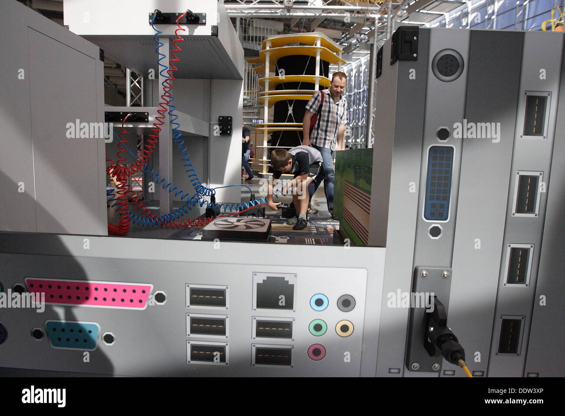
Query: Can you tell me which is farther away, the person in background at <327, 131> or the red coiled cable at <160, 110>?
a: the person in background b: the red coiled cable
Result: a
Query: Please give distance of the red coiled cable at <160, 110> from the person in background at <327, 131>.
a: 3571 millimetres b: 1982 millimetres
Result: b
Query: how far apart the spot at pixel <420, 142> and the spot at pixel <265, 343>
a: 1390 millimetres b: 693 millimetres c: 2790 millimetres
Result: b
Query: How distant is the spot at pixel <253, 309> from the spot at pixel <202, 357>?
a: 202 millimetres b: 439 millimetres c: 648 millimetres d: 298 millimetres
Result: a
